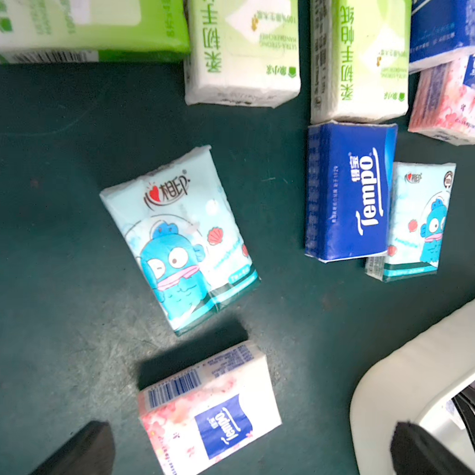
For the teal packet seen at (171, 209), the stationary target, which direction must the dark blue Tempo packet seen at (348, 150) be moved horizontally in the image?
left
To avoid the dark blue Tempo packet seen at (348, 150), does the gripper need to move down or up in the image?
down
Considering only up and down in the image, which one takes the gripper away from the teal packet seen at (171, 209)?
down
